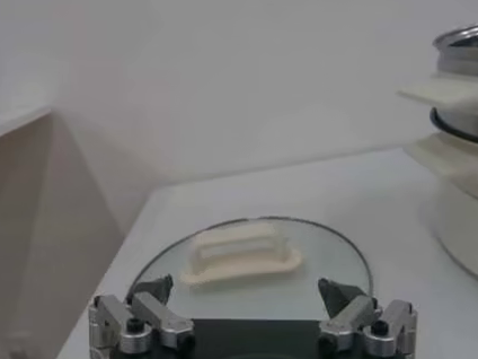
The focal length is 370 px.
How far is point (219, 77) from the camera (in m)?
0.681
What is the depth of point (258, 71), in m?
0.670
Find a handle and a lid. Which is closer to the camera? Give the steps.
Handle: at (472, 96), depth ≈ 26.7 cm
Lid: at (277, 296), depth ≈ 40.3 cm
Comparison: 26.7 < 40.3
Closer: handle
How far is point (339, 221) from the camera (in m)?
0.514
